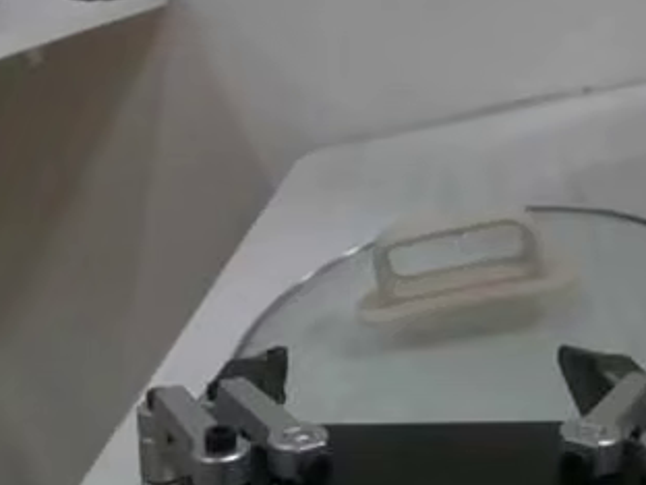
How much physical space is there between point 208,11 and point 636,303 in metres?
0.558

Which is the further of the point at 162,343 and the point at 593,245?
the point at 162,343

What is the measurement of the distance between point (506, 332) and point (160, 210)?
57.9 centimetres

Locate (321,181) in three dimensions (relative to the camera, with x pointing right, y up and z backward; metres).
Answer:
(0.001, 0.060, -0.666)

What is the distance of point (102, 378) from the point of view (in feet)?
3.242

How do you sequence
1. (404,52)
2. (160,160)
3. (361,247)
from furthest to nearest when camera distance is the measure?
(160,160)
(404,52)
(361,247)

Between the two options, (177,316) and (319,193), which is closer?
(319,193)

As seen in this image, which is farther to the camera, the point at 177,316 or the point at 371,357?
the point at 177,316

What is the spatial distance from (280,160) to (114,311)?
12.68 inches

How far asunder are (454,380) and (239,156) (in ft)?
1.690

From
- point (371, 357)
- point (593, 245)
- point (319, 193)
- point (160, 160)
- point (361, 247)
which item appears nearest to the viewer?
point (371, 357)

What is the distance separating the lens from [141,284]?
0.905 m

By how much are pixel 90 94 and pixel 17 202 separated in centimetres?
18.4

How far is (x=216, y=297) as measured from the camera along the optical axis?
0.505 m

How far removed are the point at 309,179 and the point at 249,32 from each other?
0.601ft

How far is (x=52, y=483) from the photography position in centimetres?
110.5

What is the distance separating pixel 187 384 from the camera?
411mm

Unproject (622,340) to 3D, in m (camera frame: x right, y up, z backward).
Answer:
(0.149, -0.049, -0.327)

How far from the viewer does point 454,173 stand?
23.18 inches

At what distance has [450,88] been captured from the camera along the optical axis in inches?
28.19

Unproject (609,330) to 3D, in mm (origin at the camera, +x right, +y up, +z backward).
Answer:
(146, -45, -337)

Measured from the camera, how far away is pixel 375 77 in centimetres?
72.7

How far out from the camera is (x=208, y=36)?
2.446 ft
